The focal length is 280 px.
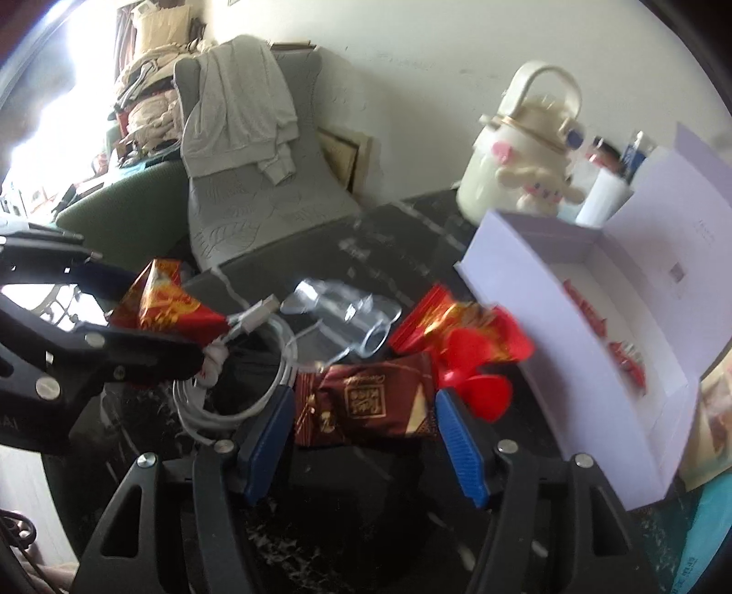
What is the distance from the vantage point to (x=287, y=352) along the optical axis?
0.458ft

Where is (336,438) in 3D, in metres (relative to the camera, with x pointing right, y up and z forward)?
(-0.012, -0.055, 0.118)

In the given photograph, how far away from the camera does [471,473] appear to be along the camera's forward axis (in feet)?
0.229

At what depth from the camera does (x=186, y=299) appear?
101 mm

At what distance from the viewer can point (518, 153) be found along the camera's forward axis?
0.609ft

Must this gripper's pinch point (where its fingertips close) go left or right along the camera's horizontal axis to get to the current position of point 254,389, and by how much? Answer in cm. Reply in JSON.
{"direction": "left", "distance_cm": 5.7}

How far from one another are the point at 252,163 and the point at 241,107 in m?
0.169

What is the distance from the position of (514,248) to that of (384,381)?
12.0 cm

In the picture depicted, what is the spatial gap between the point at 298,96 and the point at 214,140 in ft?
0.960

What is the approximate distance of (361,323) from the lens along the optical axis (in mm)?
138

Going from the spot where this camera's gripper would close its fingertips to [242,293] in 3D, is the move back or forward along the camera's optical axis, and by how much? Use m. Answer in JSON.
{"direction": "forward", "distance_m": 0.040}

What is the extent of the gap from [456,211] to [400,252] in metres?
0.121

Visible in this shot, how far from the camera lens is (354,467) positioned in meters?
0.116

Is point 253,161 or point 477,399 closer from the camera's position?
point 477,399

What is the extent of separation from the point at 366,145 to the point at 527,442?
0.858m

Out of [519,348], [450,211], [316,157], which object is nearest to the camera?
[519,348]

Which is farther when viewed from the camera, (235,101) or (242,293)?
(235,101)

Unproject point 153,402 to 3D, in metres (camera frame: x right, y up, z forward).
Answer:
(-0.111, -0.046, 0.113)

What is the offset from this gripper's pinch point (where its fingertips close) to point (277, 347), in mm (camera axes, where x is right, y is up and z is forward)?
(-49, 19, 20)

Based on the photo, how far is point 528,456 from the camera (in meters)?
0.065

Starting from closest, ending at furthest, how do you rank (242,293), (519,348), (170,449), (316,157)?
(170,449)
(519,348)
(242,293)
(316,157)

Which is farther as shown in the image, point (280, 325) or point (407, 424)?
point (280, 325)

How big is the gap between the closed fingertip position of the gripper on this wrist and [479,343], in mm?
61

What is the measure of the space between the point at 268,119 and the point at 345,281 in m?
0.691

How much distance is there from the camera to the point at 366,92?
644 mm

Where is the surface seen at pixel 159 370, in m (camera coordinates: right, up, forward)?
(-0.071, -0.019, 0.078)

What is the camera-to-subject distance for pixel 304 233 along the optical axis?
21.8 cm
